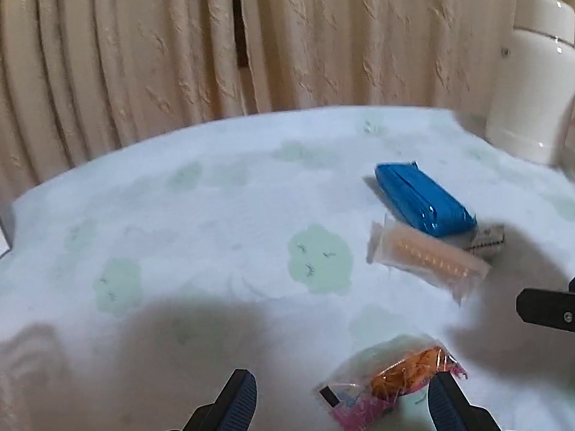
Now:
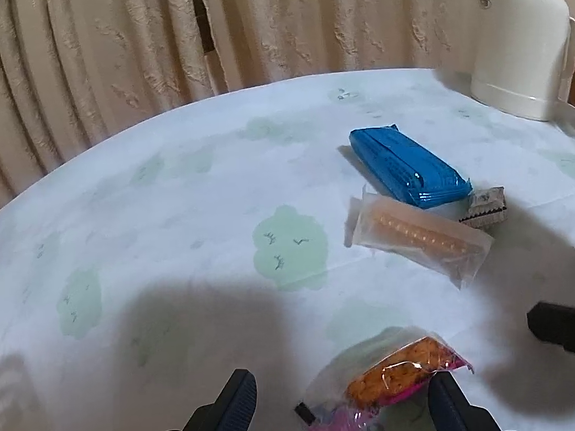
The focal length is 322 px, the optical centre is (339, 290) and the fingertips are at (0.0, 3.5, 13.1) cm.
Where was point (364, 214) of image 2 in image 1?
[384, 237]
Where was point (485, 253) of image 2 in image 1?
[482, 278]
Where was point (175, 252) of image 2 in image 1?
[215, 251]
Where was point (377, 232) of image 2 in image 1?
[394, 253]
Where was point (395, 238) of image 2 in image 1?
[409, 259]
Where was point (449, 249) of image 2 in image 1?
[453, 272]
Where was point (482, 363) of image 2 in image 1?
[475, 371]
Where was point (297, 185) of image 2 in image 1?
[326, 207]
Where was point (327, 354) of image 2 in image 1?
[349, 349]
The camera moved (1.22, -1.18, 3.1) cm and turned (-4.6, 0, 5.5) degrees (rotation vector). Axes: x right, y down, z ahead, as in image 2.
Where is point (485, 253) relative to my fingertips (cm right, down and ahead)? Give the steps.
Same point in image 1: (482, 278)
Lens distortion: large, but it mostly cancels out here
Without the rotation = (482, 278) rotated by (4.6, 0, -5.5) degrees = (480, 238)
Shift in y = 238 - 253 = -15 px
Pixels from centre = 238 - 290 = -52 px
Depth = (focal length * move down - pixels from centre * move ahead) / shift = (322 * (-1.18) - (-52) * 3.1) / (-15) = (-379.96 - (-161.2)) / (-15) = -218.76 / (-15) = 14.6 cm
Right of the camera: about 7.1 cm
Down from the camera: about -1.8 cm
From the fingertips = (right, down, depth) - fingertips = (7.1, -1.8, 14.6) - (0.0, 3.5, 13.1) = (7.1, -5.3, 1.5) cm
Between the fingers? no
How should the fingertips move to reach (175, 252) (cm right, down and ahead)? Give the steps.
Same point in image 1: (215, 251)
Lens distortion: too large to triangulate
Estimated depth: about 18.6 cm
Right of the camera: about -10.5 cm
Down from the camera: about -2.5 cm
From the fingertips = (right, down, depth) - fingertips = (-10.5, -2.5, 18.6) - (0.0, 3.5, 13.1) = (-10.5, -6.0, 5.5) cm
Between the fingers? no
